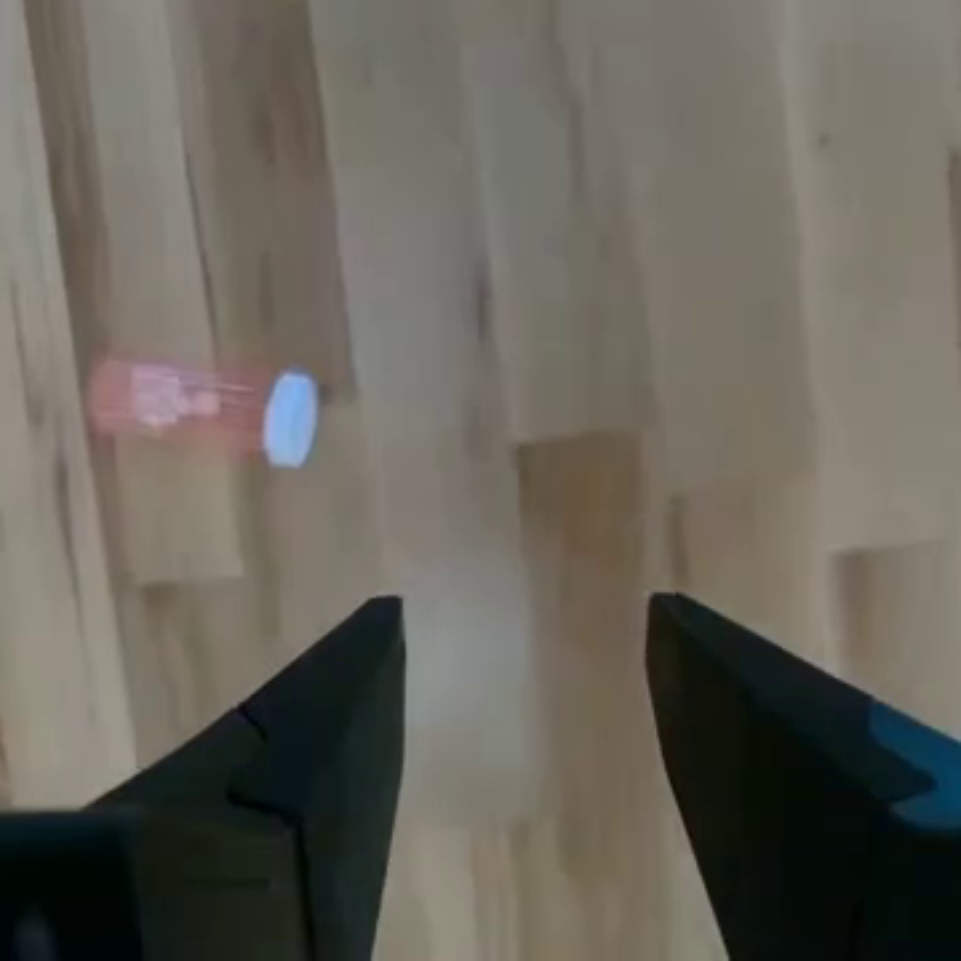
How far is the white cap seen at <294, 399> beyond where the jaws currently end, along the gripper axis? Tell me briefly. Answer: Looks like 5.9 inches.
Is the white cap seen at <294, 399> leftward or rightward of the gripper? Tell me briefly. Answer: Left, as far as I can tell.
